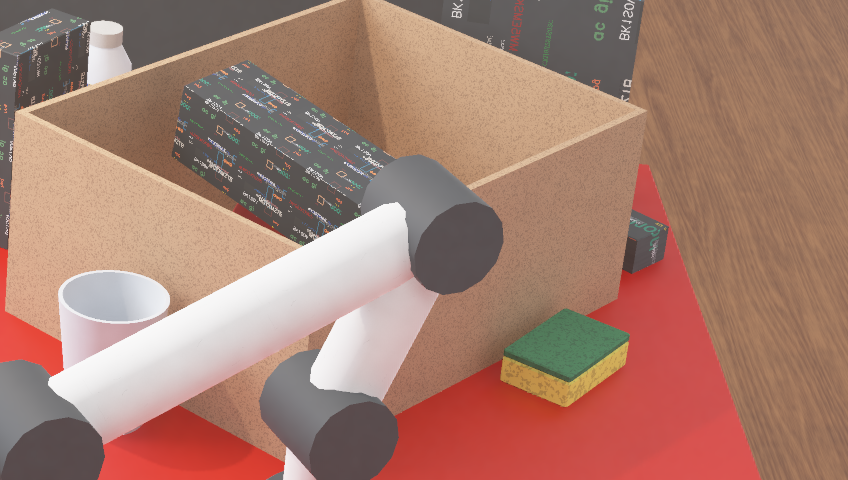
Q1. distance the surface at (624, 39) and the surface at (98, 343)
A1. Approximately 0.6 m

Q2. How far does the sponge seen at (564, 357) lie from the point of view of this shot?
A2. Approximately 2.2 m

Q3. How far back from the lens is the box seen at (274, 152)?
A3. Approximately 2.1 m

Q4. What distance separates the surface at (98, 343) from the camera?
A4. Approximately 2.0 m

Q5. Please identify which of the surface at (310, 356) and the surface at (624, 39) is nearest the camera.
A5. The surface at (310, 356)

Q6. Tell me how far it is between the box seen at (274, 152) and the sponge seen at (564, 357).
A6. Approximately 0.3 m

